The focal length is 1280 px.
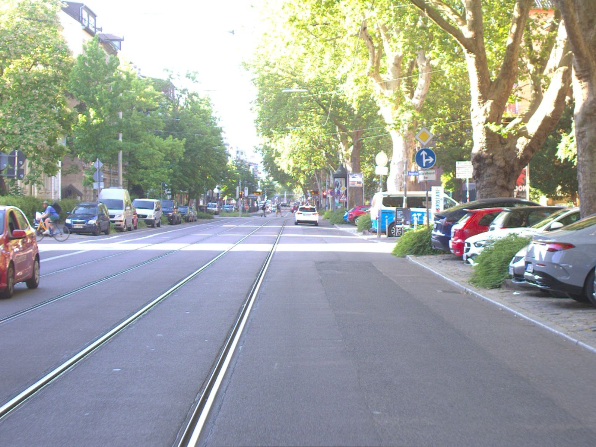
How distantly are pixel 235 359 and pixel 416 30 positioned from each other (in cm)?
4793

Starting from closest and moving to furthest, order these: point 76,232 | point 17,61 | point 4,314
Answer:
point 4,314 < point 76,232 < point 17,61

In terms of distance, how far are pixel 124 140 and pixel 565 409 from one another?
2332 inches

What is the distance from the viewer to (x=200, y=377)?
1132 centimetres

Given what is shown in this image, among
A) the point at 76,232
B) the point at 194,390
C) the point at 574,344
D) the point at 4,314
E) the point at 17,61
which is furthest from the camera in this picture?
the point at 17,61

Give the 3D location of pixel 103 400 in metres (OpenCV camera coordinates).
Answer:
(-1.54, 1.40, 10.13)

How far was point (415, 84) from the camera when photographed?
71736mm

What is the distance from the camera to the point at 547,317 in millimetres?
17829

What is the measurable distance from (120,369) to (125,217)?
59.1 m

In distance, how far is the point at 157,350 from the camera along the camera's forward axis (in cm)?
1335

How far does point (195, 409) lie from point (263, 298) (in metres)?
11.4

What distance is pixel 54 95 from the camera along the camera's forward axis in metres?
69.9

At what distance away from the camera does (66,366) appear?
474 inches

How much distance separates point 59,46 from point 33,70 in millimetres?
2376

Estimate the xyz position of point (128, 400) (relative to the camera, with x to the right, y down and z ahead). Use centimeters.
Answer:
(-131, 136, 986)

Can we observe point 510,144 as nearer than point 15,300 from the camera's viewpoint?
No

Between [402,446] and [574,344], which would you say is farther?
[574,344]

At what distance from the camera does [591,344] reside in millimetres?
14410

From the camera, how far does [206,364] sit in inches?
478

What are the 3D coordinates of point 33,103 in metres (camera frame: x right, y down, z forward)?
(-14.32, -6.48, 69.25)

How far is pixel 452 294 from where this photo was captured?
895 inches

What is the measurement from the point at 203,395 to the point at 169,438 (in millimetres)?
1816

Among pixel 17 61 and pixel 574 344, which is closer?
pixel 574 344
